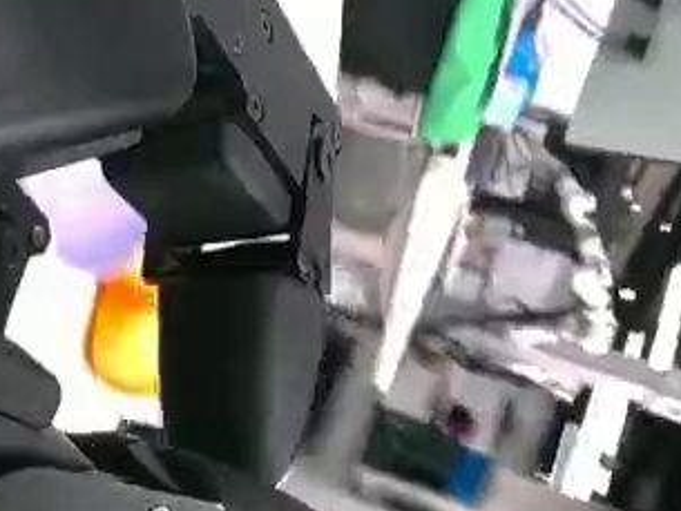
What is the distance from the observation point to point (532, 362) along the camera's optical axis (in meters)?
2.97

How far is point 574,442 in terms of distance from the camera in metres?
4.27

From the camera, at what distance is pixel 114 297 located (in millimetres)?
431

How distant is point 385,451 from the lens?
4205 mm

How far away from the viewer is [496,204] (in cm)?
259.0

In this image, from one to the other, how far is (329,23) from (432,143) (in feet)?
1.18

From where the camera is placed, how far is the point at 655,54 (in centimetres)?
138.6

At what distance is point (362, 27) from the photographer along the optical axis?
98.5 centimetres

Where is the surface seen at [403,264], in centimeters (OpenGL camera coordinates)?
(9.5, -1.7, -144.7)

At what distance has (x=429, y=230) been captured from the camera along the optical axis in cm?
154.1

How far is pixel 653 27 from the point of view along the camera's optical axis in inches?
55.55

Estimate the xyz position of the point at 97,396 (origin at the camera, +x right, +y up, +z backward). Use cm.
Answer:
(-13.6, -7.9, -47.8)

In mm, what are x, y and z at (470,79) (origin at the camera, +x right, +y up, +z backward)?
(133, 186, -986)
